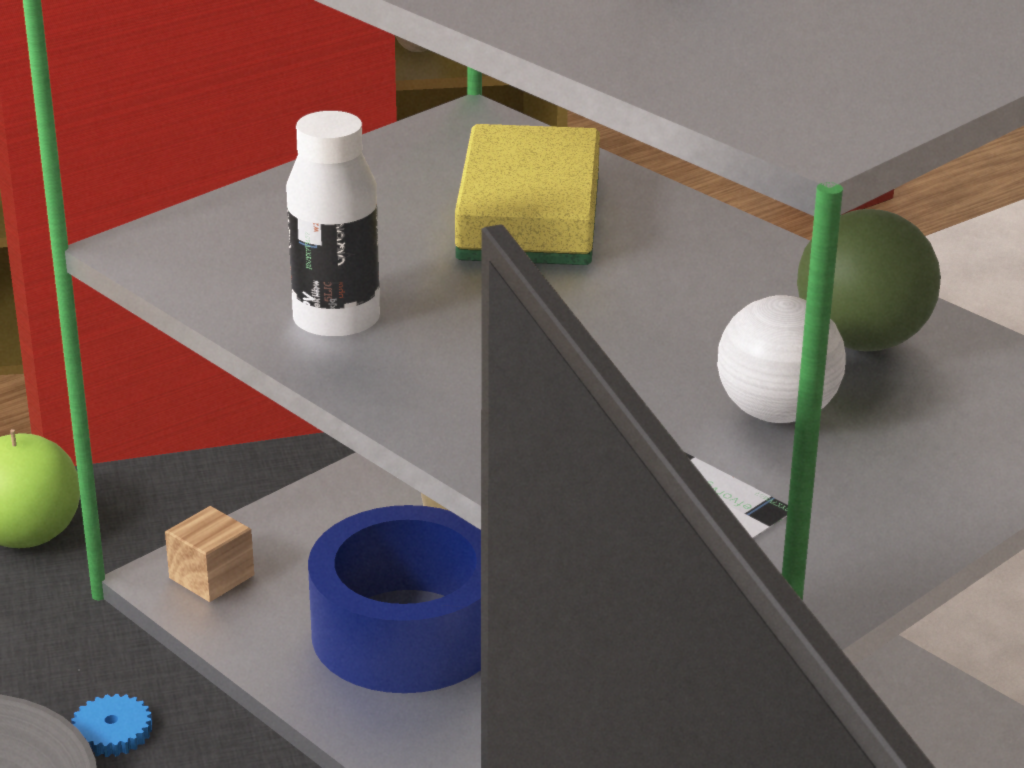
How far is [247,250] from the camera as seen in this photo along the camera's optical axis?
1.111 meters

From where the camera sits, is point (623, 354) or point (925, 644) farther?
point (925, 644)

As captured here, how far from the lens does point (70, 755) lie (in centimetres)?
108.6

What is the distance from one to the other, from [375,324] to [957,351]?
0.279 meters

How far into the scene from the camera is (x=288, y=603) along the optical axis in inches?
47.37

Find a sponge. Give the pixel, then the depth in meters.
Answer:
[530, 191], 1.108 meters

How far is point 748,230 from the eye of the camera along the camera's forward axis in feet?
3.724

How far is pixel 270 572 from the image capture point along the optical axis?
1.228 m

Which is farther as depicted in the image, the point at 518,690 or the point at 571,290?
the point at 571,290

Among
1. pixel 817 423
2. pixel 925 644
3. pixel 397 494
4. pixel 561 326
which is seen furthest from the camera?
pixel 397 494

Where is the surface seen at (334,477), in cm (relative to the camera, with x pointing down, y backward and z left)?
(5.7, -131.0, 10.7)

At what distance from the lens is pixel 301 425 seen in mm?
2747

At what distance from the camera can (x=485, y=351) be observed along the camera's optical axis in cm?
76.2

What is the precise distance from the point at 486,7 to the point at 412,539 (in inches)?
16.93

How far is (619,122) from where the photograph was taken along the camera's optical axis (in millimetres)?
768

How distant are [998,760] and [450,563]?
31.1 cm

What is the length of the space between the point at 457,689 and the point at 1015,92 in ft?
1.639

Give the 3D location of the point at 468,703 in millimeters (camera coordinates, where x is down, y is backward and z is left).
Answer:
(167, -1132, 23)

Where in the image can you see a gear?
(114, 724)
